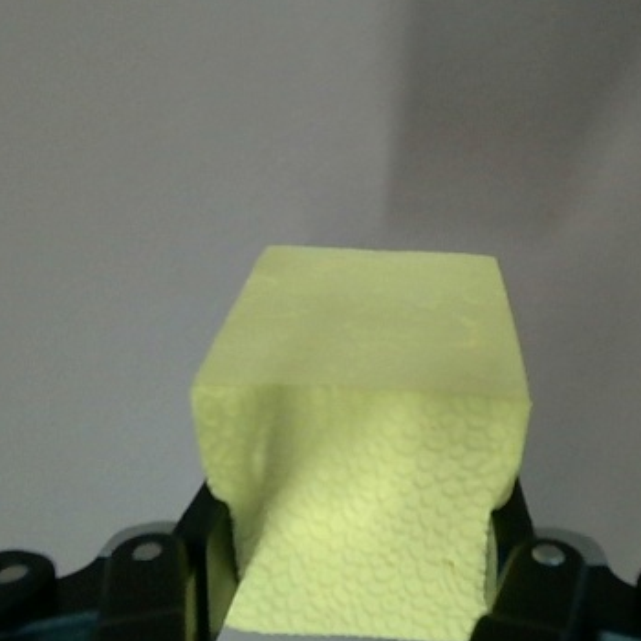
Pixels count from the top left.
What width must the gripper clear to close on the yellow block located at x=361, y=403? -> Looks like 0.060 m.
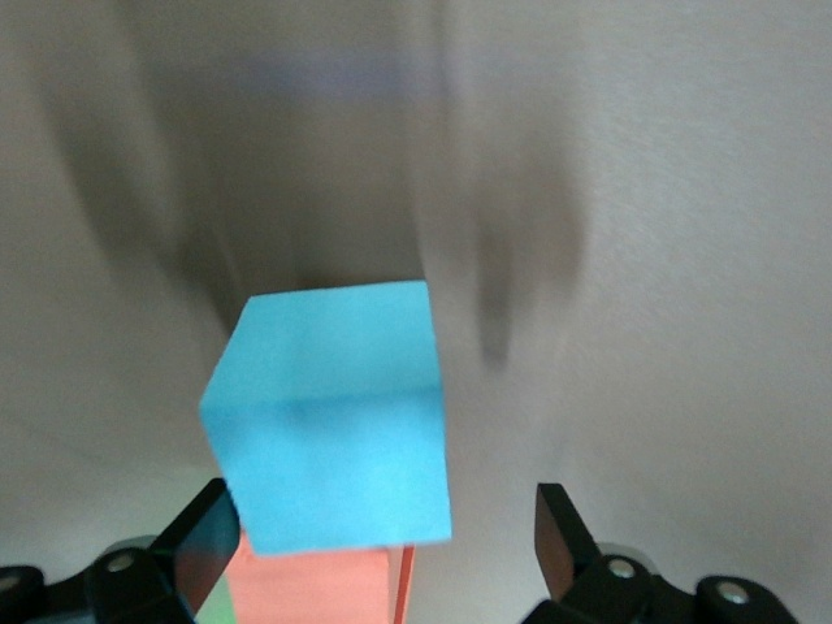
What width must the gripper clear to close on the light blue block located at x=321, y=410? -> Looks like 0.056 m.
